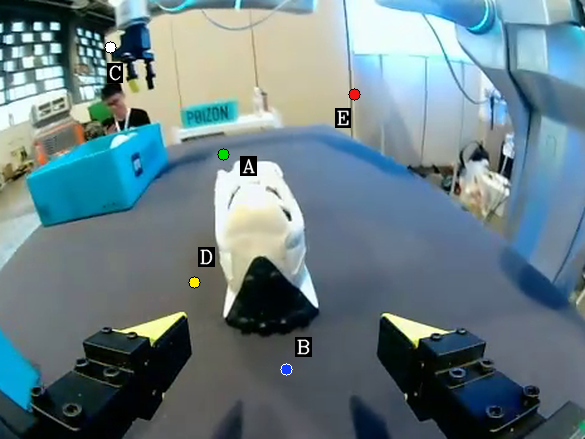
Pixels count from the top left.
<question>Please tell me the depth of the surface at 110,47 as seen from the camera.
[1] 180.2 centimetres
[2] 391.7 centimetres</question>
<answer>[1] 180.2 centimetres</answer>
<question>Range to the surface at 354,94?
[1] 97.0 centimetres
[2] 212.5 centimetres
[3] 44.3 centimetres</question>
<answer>[2] 212.5 centimetres</answer>
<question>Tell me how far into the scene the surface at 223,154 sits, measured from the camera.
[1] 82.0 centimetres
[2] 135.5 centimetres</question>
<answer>[1] 82.0 centimetres</answer>
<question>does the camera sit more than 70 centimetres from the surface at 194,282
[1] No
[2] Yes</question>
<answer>[1] No</answer>
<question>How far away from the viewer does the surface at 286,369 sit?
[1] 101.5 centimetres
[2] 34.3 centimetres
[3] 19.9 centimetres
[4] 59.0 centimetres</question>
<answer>[3] 19.9 centimetres</answer>
